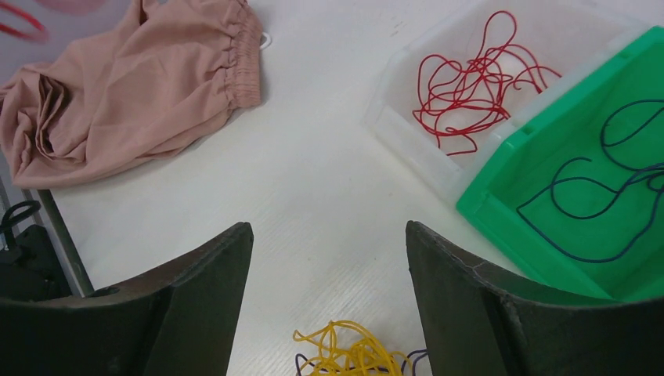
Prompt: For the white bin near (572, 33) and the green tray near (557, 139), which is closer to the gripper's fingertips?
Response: green tray

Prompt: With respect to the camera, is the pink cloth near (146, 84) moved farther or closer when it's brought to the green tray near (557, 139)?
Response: closer

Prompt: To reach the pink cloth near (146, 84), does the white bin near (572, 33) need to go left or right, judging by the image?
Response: left

